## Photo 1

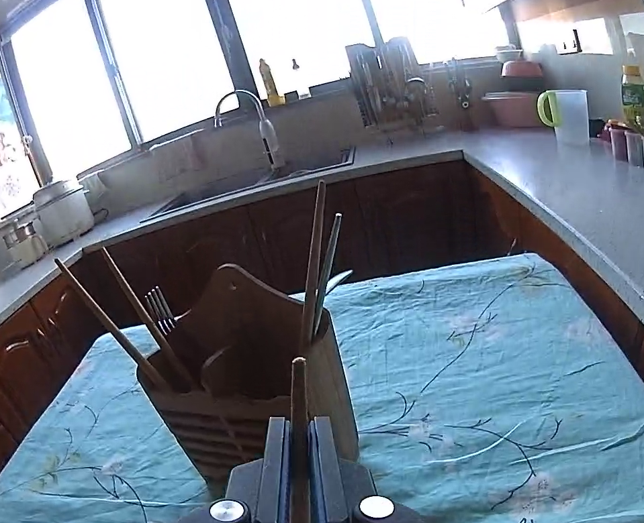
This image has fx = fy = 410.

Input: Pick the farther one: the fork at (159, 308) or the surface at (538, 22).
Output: It's the surface at (538, 22).
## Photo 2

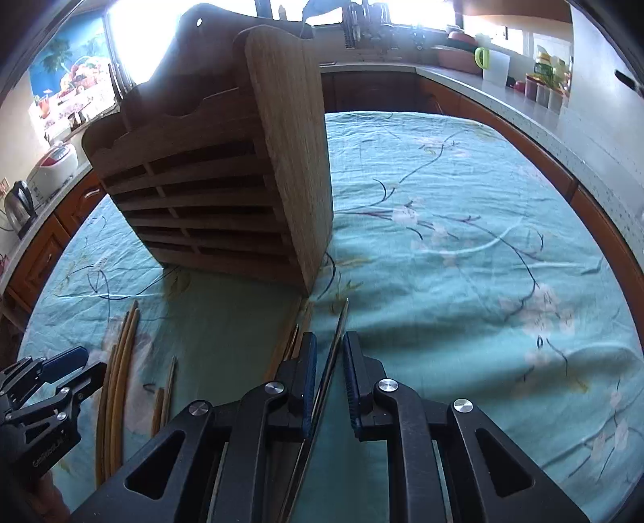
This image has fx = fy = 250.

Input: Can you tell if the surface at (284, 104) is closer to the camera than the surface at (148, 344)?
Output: yes
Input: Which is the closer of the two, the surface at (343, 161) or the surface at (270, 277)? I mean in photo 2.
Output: That's the surface at (270, 277).
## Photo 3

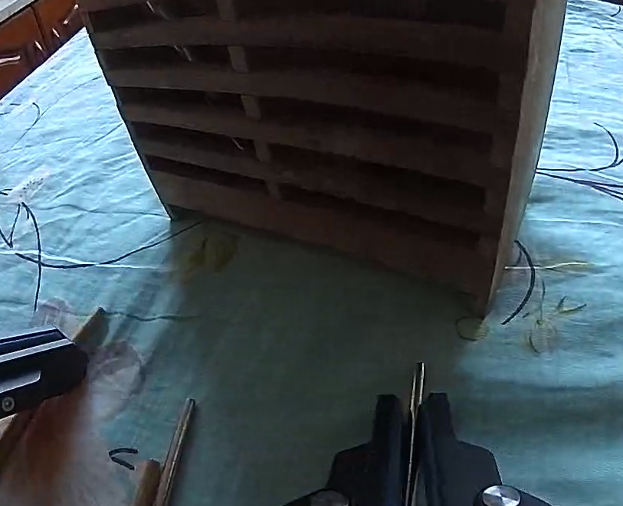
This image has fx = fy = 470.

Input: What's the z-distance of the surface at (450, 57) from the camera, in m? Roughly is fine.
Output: Roughly 0.1 m.
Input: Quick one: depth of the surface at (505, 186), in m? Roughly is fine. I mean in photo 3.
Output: Close to 0.1 m.
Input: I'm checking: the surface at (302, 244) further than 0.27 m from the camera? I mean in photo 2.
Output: no
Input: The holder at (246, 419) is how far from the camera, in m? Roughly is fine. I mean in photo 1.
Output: Somewhere near 0.3 m.
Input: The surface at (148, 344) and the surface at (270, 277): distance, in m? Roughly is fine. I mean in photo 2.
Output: Around 0.1 m, point to point.
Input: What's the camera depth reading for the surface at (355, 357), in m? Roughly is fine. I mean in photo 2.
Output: The depth is 0.1 m.
